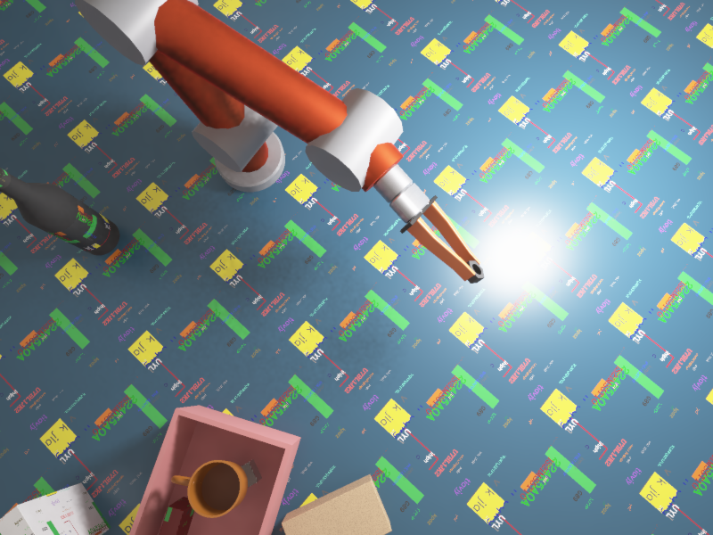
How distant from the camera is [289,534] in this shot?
2.615ft

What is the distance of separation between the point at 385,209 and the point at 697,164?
66.0 cm

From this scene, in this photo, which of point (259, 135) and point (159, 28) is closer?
point (159, 28)

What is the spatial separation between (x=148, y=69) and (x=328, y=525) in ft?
3.270

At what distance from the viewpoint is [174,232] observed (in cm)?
99.0

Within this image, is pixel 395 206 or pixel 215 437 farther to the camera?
pixel 215 437

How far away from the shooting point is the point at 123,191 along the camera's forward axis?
1011 mm

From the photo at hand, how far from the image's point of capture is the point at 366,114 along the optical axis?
72.0cm

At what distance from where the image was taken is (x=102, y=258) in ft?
3.208

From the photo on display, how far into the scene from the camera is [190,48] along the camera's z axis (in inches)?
26.11

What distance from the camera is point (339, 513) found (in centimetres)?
80.4

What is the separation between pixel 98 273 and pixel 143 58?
1.573ft

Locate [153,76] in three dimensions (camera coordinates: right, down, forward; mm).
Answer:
(-448, -423, 1075)

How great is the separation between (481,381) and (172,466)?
0.572 metres

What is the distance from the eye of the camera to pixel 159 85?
1.070m

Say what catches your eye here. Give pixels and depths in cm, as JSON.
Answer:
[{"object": "box", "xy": [341, 513], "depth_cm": 80.4}, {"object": "bottle", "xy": [61, 214], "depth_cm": 80.2}]

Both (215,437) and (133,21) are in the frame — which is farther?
(215,437)

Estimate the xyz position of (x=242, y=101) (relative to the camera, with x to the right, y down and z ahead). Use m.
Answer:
(-0.166, -0.243, 0.711)
